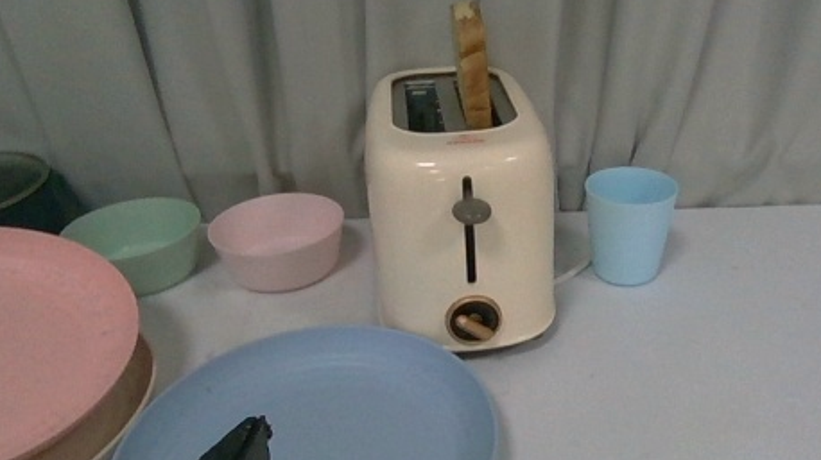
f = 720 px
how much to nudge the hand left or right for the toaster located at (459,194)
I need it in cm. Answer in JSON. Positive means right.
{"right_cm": -1.9}
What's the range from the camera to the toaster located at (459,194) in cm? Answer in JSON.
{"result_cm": 46.1}
